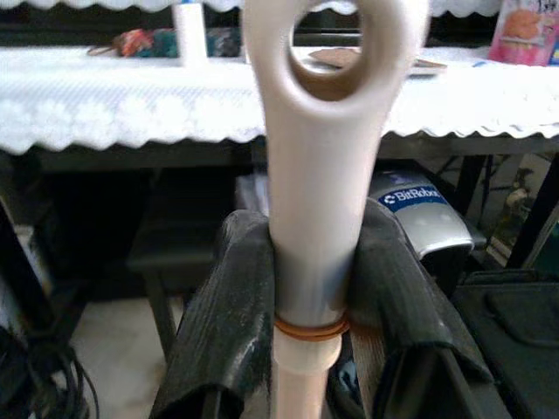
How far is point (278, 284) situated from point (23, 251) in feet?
3.143

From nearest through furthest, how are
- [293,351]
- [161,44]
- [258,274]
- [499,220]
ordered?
[258,274], [293,351], [161,44], [499,220]

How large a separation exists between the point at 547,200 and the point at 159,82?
98.6 centimetres

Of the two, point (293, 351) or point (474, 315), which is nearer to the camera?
point (293, 351)

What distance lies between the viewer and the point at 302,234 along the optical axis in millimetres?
73

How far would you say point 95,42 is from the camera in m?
0.749

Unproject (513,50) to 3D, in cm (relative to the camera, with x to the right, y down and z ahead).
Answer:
(47.2, -32.7, 70.1)

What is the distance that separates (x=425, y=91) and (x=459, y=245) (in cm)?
30.2

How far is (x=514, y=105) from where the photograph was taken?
0.638m

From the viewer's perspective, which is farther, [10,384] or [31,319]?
[31,319]

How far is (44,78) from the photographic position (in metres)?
0.533

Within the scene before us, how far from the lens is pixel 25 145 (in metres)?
0.549

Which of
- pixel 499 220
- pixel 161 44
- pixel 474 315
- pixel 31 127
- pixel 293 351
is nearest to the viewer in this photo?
pixel 293 351

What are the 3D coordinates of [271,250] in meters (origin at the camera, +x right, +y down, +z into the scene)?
(-0.002, 0.009, 0.078)

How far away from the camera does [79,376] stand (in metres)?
0.764

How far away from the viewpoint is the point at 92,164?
23.08 inches

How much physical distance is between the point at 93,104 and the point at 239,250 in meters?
0.578

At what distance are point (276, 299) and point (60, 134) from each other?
0.598 m

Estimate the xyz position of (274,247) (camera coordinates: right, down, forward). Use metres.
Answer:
(-0.002, 0.009, 0.081)

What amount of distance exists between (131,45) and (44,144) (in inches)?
10.41

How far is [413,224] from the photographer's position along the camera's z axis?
68.8 centimetres

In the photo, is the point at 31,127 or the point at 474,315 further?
the point at 474,315

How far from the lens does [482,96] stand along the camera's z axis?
62.2 cm
